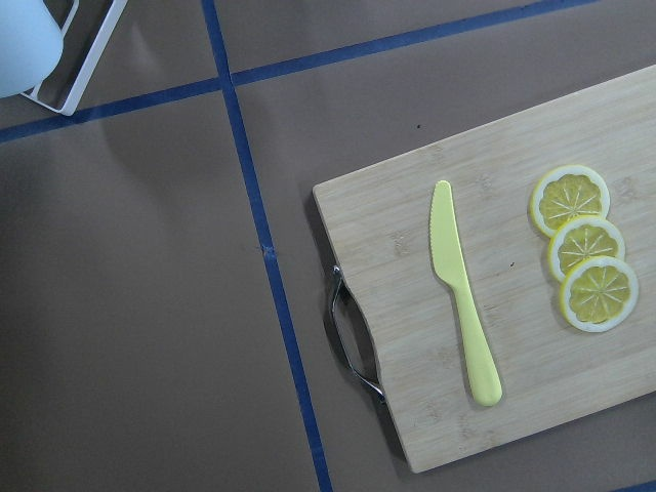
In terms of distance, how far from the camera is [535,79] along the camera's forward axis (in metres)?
0.372

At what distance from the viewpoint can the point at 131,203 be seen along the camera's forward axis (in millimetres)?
373

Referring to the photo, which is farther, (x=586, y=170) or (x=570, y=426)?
(x=570, y=426)

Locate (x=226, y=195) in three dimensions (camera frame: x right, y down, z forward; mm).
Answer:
(-80, -42, 374)

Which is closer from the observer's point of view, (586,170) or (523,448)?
(586,170)

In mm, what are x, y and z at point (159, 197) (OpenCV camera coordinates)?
(-132, -40, 373)

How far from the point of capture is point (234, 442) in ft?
1.258

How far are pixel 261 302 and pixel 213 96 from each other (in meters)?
0.165

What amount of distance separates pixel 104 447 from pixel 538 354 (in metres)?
0.353

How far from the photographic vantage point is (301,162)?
37.4 centimetres

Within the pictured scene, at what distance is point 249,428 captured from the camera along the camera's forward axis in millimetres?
383

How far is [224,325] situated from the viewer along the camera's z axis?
0.379 meters

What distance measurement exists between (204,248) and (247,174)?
2.65 inches

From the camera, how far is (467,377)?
37.3cm

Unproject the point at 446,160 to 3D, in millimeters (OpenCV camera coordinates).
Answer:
(90, -68, 364)

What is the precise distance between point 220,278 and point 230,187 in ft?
0.237

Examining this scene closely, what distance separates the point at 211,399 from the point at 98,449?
0.099 m

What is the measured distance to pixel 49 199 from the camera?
37.1cm

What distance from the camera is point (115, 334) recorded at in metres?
0.377

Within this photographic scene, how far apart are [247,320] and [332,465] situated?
0.449ft

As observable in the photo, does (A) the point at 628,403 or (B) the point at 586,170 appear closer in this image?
(B) the point at 586,170
